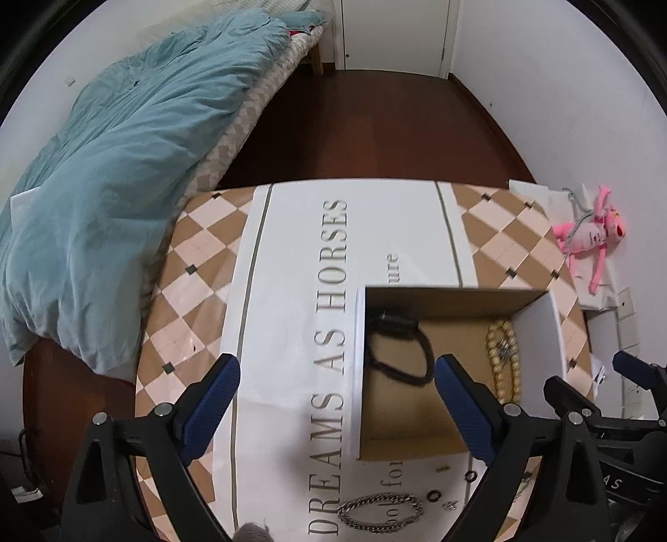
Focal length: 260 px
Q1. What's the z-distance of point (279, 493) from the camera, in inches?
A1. 6.7 in

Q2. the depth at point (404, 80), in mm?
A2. 1400 mm

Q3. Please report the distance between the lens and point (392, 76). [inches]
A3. 56.7 in

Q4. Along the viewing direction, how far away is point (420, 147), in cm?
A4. 100.9 cm

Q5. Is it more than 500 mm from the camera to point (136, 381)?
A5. No

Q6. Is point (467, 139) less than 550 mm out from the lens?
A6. No

